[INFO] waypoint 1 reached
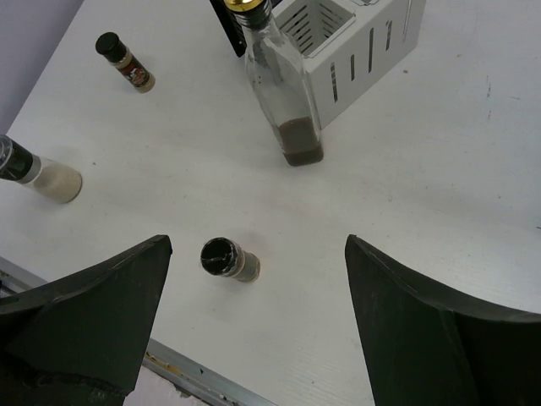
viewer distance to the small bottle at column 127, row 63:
53.9 centimetres
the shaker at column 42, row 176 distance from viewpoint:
50.3 centimetres
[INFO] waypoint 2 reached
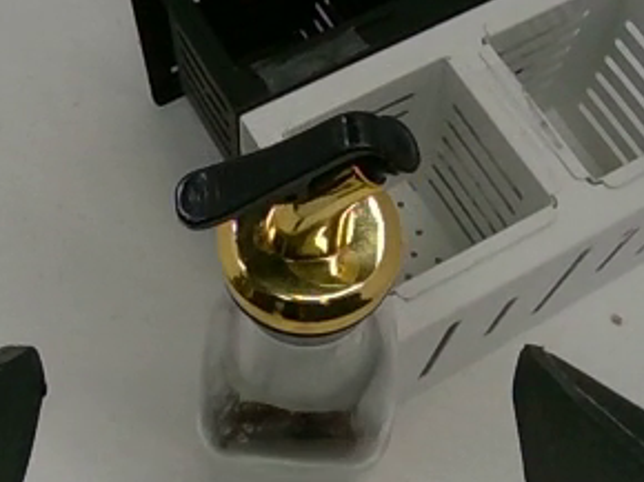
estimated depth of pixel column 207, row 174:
14.0 centimetres
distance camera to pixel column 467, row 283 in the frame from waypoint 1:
37.7 centimetres
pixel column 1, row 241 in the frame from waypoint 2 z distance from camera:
44.8 centimetres
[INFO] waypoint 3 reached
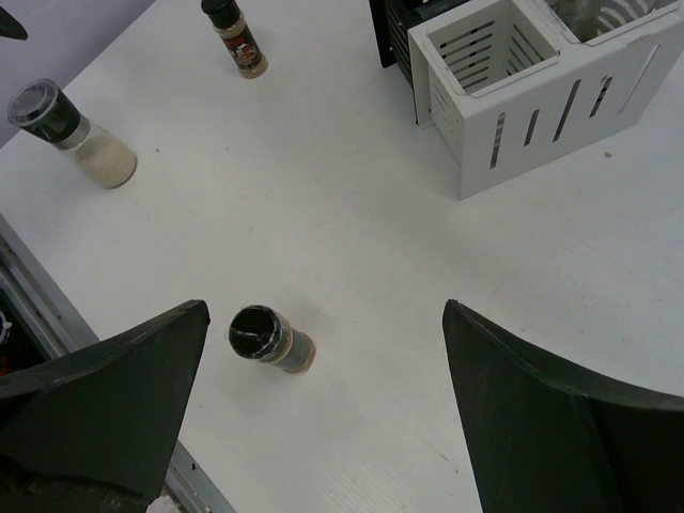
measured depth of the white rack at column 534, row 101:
32.5 centimetres
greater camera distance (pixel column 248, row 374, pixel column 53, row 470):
Pixel column 248, row 374
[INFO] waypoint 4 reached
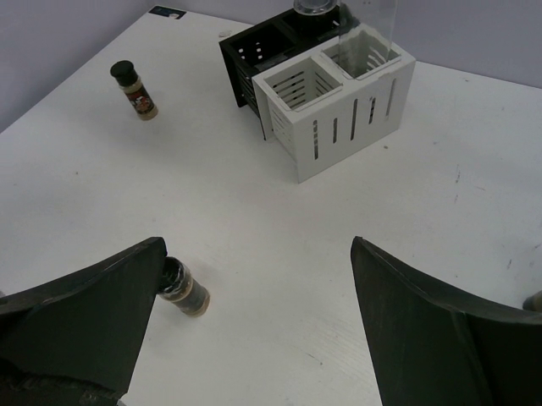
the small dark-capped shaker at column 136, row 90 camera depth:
58.1 centimetres
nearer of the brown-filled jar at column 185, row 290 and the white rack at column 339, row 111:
The brown-filled jar
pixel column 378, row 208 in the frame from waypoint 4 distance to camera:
46.3 centimetres
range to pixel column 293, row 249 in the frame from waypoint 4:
45.1 centimetres
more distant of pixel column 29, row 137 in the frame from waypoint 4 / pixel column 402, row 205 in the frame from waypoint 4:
Pixel column 29, row 137 in the frame from waypoint 4
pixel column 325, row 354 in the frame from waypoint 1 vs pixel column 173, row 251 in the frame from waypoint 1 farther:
Pixel column 173, row 251 in the frame from waypoint 1
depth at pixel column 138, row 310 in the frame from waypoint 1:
11.7 centimetres
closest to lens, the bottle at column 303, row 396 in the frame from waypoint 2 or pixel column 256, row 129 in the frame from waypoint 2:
The bottle at column 303, row 396 in the frame from waypoint 2
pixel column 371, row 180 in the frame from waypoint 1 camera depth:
44.3 centimetres
